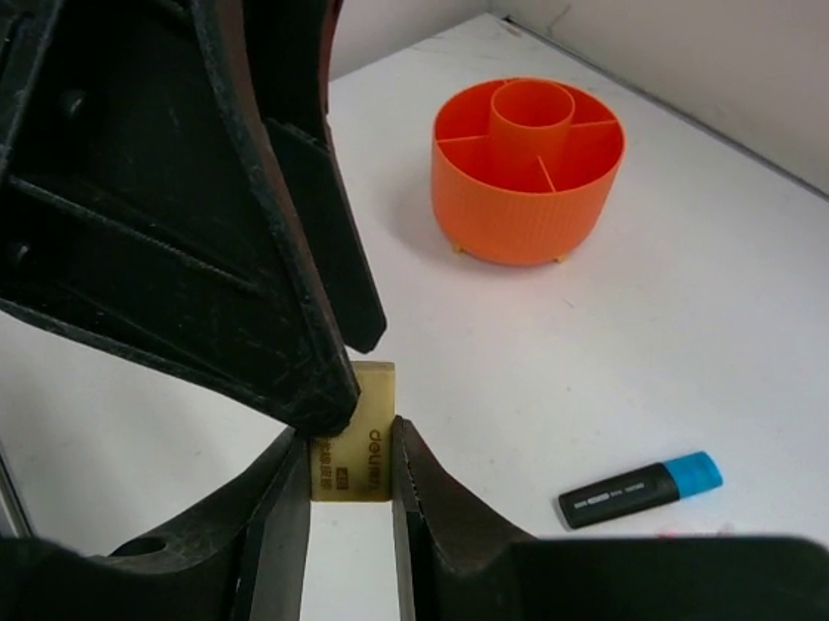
[request] Is the width of the blue-capped highlighter seen at (652,487) smaller than 0.04 metres? (Y/N)
[reply] Y
[request] In image coordinates, must the orange desk organiser seen at (526,148) move up or down to reach the blue-capped highlighter seen at (652,487)?
[reply] down
[request] Going by the photo, to move the blue-capped highlighter seen at (652,487) to where the orange desk organiser seen at (526,148) is, would you go right or left?
[reply] left
